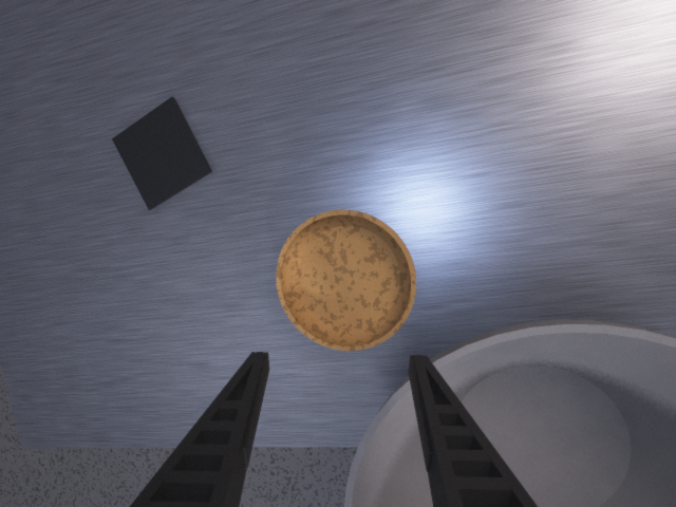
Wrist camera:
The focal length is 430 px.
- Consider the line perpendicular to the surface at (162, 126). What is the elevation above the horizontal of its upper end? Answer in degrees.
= 90
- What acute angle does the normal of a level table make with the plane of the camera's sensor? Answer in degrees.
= 74
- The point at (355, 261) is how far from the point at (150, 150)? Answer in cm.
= 13.2
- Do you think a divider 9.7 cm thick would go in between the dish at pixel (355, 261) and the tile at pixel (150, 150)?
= no
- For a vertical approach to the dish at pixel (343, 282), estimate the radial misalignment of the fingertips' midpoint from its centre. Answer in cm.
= 1.9
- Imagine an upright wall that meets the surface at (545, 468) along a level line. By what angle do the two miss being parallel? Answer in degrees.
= 90
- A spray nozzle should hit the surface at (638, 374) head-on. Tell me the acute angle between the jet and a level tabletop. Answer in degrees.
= 37
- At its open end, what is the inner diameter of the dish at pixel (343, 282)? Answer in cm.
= 6.6
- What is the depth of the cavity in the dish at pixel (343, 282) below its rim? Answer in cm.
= 1.1
